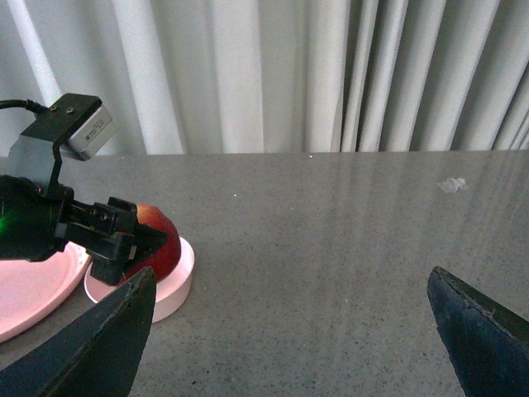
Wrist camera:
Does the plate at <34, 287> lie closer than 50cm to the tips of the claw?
Yes.
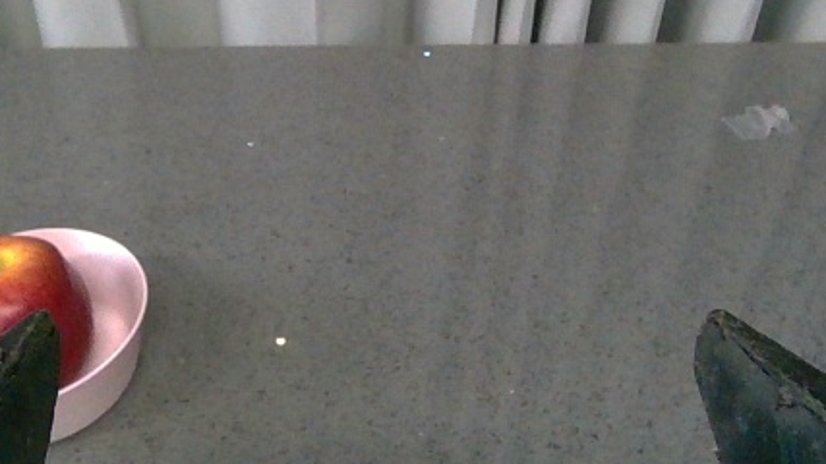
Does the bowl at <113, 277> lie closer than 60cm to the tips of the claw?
Yes.
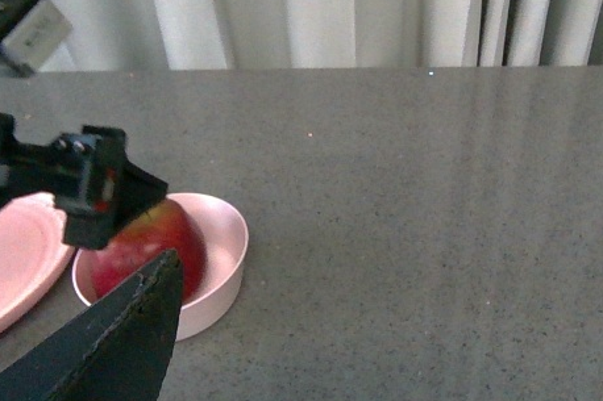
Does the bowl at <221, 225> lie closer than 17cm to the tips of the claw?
No.
